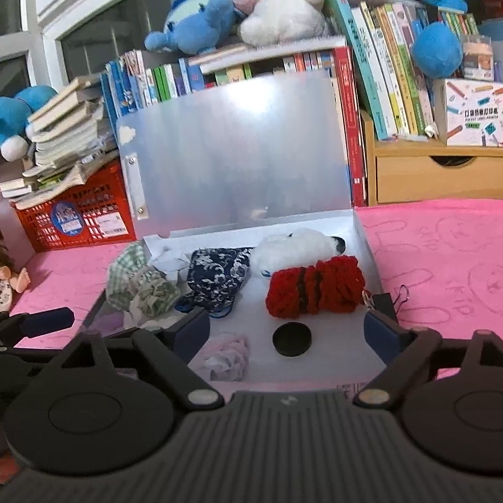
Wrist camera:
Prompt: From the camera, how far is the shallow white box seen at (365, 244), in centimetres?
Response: 29.6 cm.

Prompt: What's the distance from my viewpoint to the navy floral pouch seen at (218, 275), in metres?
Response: 0.292 m.

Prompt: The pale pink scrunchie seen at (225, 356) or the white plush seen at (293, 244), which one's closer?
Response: The pale pink scrunchie.

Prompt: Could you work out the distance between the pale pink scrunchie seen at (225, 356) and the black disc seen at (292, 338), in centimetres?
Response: 5.9 cm.

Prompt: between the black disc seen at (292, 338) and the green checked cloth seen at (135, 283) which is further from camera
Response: The green checked cloth.

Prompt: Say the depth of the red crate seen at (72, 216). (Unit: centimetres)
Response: 45.5 cm.

